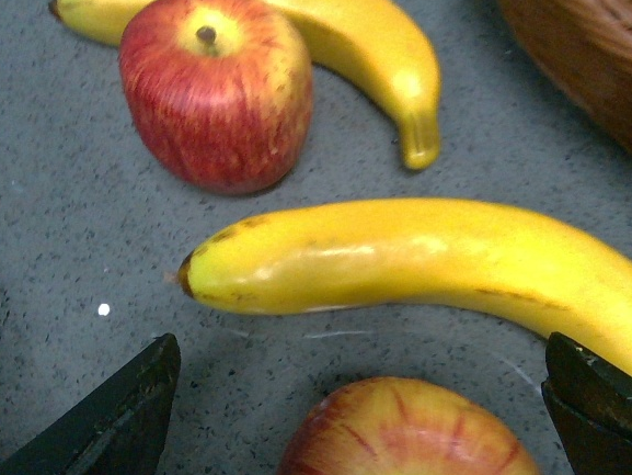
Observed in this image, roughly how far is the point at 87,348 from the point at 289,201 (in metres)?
0.098

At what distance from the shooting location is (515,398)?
0.163m

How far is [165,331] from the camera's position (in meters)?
0.164

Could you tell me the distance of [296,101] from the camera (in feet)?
0.510

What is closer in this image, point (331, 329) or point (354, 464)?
point (354, 464)

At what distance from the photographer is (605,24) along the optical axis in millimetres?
175

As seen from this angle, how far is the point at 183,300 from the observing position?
17.0cm

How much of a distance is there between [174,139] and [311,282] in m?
0.067

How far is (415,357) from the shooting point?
16.7cm

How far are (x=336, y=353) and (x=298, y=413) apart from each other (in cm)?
2.6

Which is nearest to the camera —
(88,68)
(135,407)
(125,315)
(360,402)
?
(135,407)

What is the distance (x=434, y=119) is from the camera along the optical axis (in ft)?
0.639

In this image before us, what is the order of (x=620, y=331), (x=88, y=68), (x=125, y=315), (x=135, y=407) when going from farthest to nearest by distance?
(x=88, y=68), (x=125, y=315), (x=620, y=331), (x=135, y=407)

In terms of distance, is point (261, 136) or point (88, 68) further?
point (88, 68)

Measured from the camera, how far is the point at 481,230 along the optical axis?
15.2cm

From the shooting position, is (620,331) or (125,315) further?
(125,315)

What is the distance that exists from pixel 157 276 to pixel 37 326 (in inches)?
1.81

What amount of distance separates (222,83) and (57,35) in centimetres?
14.6

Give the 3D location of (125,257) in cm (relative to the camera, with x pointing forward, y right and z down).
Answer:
(17.5, -7.7, 0.8)

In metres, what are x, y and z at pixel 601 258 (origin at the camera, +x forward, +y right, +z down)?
(0.152, 0.100, 0.007)

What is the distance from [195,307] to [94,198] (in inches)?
2.64

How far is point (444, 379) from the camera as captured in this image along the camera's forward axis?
0.165 meters

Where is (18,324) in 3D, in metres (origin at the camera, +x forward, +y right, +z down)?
(0.161, -0.111, 0.032)
